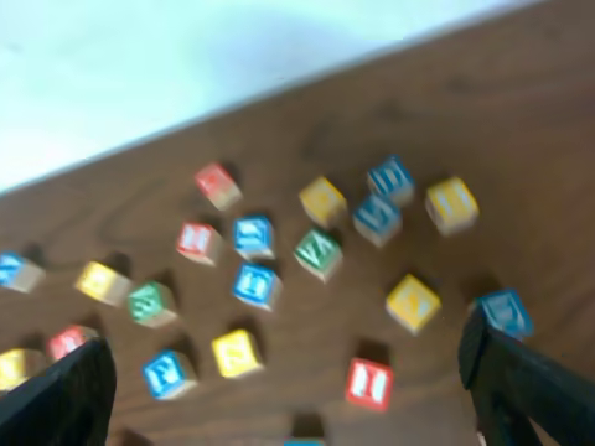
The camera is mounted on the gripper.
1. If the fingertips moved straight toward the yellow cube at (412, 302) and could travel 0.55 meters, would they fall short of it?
no
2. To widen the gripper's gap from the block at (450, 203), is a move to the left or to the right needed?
left
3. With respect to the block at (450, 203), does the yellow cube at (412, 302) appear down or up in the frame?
down
